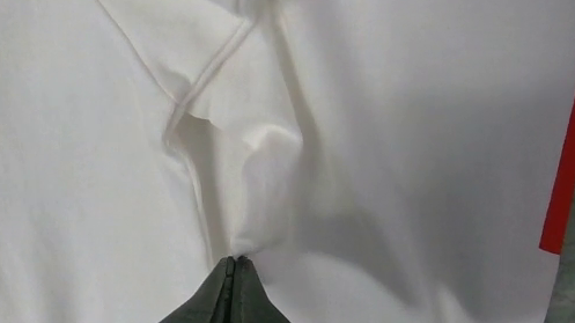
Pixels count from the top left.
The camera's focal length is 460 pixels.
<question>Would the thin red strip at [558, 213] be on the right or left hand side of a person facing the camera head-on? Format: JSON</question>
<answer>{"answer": "left"}</answer>
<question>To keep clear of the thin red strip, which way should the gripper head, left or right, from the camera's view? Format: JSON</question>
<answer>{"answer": "left"}</answer>
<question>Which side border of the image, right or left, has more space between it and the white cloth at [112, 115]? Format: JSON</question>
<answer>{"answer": "right"}</answer>
